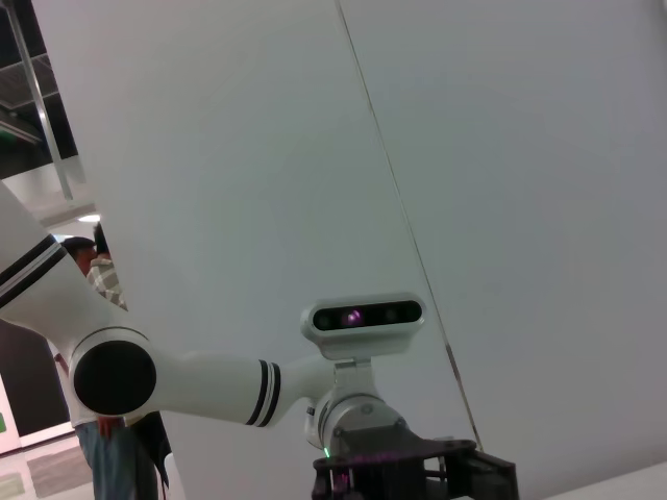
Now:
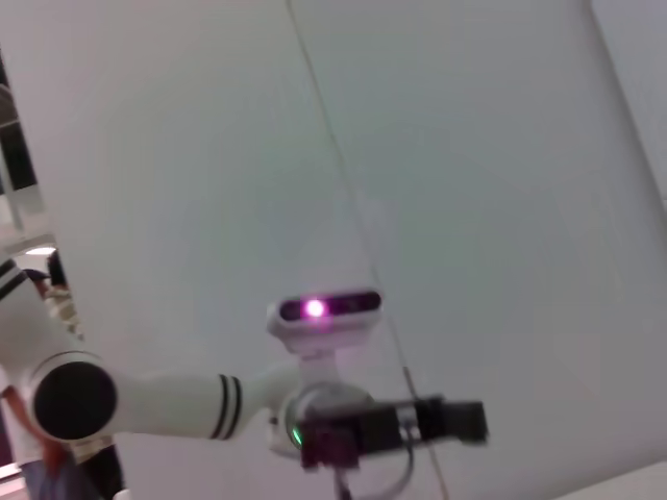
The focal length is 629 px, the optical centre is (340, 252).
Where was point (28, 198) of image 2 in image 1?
[74, 168]
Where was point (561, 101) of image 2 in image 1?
[618, 68]
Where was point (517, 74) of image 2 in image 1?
[572, 39]
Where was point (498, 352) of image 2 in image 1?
[545, 333]
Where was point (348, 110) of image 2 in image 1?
[391, 80]
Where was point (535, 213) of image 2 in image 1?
[587, 187]
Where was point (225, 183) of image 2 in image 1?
[264, 157]
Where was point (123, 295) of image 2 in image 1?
[164, 269]
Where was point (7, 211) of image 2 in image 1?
[57, 180]
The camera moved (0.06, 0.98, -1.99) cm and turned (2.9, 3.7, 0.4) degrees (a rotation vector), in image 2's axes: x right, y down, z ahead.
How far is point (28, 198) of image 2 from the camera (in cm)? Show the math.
In image 1: (74, 168)
Lens distortion: small
Corrected for the turn = (74, 168) rotated by (-2.9, -3.7, -0.4) degrees = (26, 200)
Disparity in x = 26 - 28 = -2 px, too small to triangulate
Depth ~ 472.5 cm
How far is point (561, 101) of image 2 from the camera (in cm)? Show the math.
In image 1: (618, 68)
Lens distortion: small
Corrected for the turn = (618, 68) rotated by (-2.9, -3.7, -0.4) degrees = (566, 105)
Disparity in x = 566 - 561 = 5 px, too small to triangulate
Depth ~ 88.1 cm
